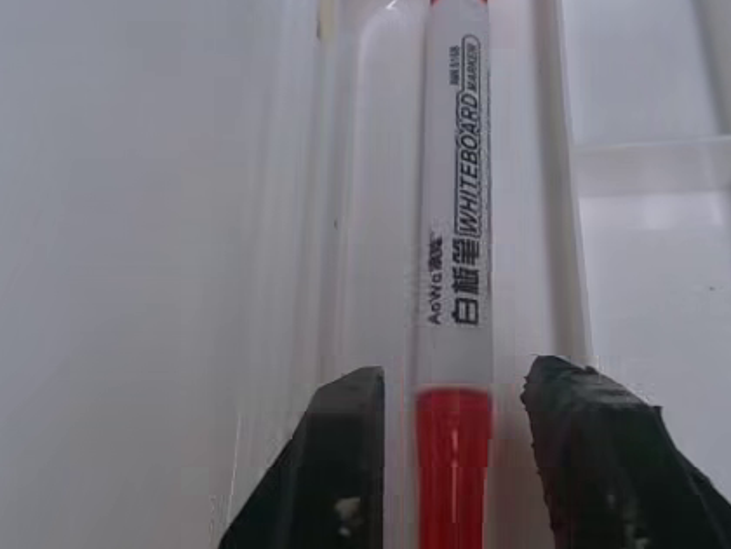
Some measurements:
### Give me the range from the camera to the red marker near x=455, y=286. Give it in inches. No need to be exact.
5

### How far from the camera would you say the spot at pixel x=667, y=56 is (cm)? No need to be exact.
15

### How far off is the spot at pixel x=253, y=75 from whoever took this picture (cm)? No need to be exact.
16

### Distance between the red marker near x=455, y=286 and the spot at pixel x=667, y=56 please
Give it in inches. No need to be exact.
3

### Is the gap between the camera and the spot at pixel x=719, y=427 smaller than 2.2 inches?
no

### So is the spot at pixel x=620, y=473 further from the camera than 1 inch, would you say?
yes

